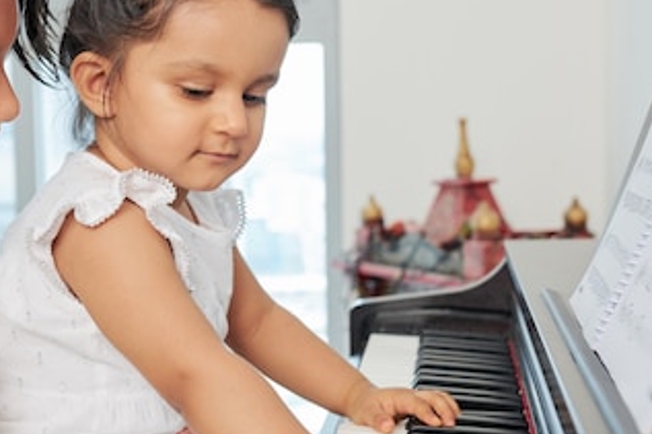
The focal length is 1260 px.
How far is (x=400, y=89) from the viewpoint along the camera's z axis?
143 inches

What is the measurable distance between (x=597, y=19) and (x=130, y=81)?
2.42 metres

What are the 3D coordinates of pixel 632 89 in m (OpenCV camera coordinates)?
(0.69, -0.29, 2.92)

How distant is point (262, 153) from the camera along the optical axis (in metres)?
4.06

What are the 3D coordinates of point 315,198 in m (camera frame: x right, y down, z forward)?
(-0.03, -0.06, 4.09)

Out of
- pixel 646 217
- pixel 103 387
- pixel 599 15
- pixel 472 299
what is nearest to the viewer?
pixel 646 217

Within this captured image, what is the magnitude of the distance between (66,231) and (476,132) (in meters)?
2.42

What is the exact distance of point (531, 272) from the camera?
1.70 m

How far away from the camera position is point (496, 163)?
3.61 metres

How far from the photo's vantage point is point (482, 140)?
3.61 metres

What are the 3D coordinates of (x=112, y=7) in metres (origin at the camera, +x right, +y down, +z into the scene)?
(-0.24, -0.24, 1.41)

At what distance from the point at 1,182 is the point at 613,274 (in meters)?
3.26

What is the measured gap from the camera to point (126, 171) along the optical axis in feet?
4.34

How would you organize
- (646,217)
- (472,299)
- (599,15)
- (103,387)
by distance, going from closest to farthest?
(646,217) < (103,387) < (472,299) < (599,15)

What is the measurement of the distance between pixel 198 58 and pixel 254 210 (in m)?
2.86

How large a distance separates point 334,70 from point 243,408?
9.02ft

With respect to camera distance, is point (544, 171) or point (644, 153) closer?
point (644, 153)

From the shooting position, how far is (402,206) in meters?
3.66

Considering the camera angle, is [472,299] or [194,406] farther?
[472,299]

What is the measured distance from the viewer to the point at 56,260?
4.35 ft

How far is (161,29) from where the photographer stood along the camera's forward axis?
1365 mm

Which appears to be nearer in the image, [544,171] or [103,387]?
[103,387]

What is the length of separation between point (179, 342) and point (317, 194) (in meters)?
2.88
